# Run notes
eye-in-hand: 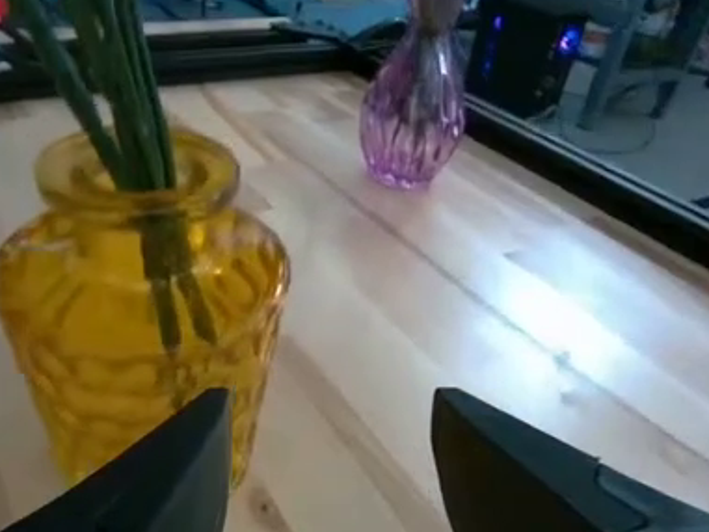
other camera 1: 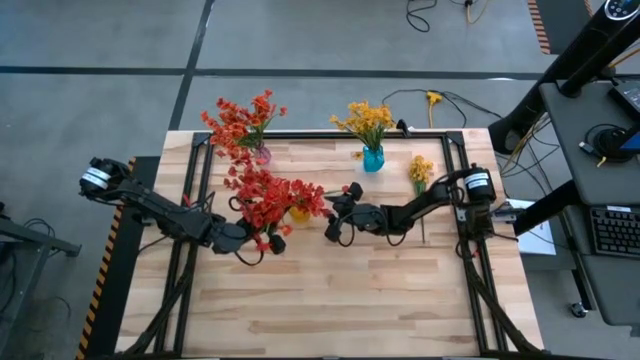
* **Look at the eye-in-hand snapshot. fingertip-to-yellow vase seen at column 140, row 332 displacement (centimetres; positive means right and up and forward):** [-4.3, 0.7, 2.4]
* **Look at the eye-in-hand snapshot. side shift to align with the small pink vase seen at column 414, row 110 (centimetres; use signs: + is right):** 5.7
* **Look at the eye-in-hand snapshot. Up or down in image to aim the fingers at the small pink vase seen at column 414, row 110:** up
